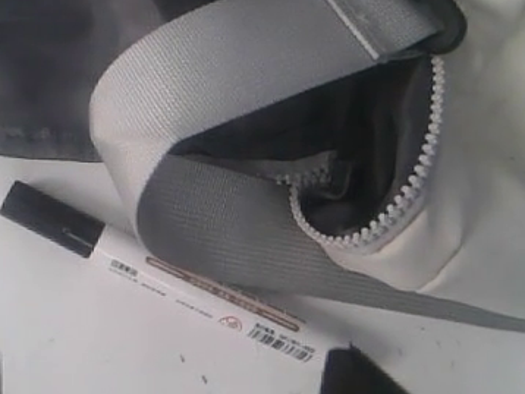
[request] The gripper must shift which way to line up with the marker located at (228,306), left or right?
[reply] right
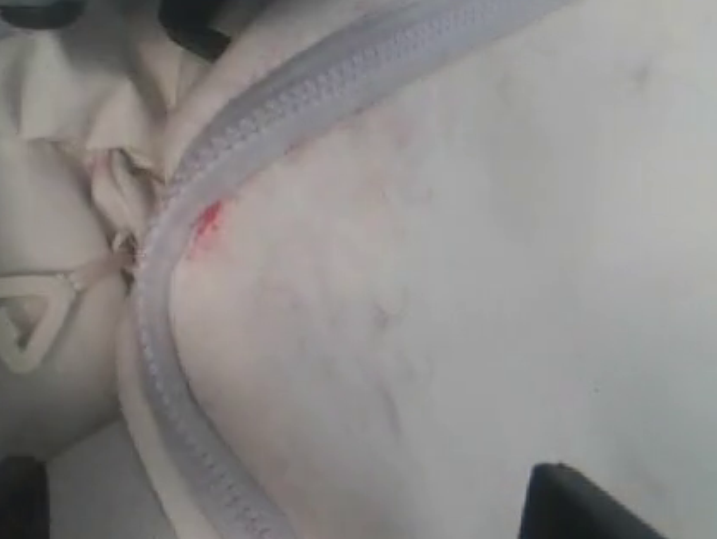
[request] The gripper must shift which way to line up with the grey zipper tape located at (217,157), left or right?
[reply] left
